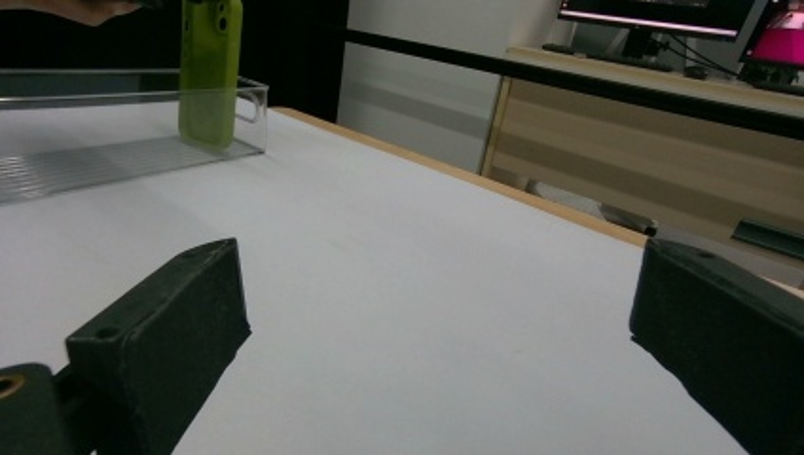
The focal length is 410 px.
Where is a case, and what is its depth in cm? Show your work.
Position in the image: (209, 78)
Edges: (181, 72), (238, 75)
Apparent size = sqrt((238 - 181)^2 + (75 - 72)^2) = 57 px
Real size ≈ 6.2 cm
Distance from the camera = focal length * real size / apparent size = 410 * 6.2 / 57 = 44.6 cm
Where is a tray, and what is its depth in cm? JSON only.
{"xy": [116, 156], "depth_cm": 35.1}
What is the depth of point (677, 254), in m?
0.081
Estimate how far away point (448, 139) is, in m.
1.607
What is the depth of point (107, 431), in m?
0.061
